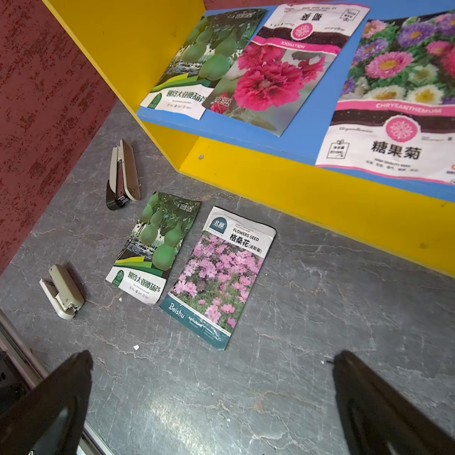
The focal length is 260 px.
[request] End effector frame, image vertical: up or down toward the aster bag near (418, 116)?
[reply] up
[request] What left-right shift would put the TCP in line with the aster bag near (418, 116), in m?
[reply] 0.171 right
[request] how much further does the gripper need to advance to be level with the aster bag near (418, 116)
Give it in m.
[reply] 0.162
